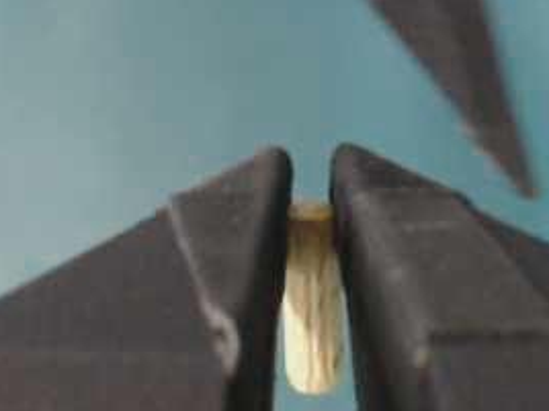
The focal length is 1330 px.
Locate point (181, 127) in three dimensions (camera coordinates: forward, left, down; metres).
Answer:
(0.384, 0.027, -0.022)

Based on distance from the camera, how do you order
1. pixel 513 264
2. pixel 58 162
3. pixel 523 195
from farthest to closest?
pixel 58 162
pixel 523 195
pixel 513 264

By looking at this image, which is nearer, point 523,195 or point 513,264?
point 513,264

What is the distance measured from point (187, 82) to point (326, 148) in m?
0.052

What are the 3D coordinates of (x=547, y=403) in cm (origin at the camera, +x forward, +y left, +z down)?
(8.0, -1.6, 1.2)

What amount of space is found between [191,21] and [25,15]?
0.059 metres

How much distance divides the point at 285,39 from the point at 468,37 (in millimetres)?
109

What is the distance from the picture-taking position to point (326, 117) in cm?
37.0

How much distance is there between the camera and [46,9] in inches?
16.55

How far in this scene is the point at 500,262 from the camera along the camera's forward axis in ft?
0.337

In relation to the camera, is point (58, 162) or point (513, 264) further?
point (58, 162)

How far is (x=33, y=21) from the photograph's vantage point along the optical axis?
42.0 centimetres

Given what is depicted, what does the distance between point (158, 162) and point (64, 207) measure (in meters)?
0.030

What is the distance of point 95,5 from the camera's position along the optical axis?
1.362 ft

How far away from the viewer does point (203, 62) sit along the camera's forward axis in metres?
0.392

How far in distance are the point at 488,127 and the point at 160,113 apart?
0.395 feet

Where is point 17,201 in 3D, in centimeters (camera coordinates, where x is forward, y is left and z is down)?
(39.0, 7.5, -0.1)

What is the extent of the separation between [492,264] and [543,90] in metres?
0.261

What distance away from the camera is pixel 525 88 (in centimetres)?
35.6

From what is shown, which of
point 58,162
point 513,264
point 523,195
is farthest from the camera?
point 58,162

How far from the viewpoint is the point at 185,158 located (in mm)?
379

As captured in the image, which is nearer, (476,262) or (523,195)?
(476,262)

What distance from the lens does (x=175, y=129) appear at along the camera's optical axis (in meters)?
0.384
